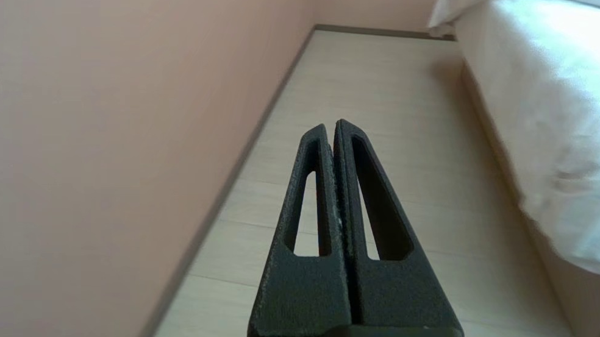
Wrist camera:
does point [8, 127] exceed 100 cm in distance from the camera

no

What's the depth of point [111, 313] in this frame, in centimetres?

I'd say 67.4 cm.

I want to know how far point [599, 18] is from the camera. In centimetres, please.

Point [599, 18] sits about 85.5 cm away.

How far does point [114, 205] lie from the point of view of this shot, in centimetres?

Looks like 64.0 cm.

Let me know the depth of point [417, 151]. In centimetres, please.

145.1 cm from the camera.

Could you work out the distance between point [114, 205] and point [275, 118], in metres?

That's roughly 1.024 m.

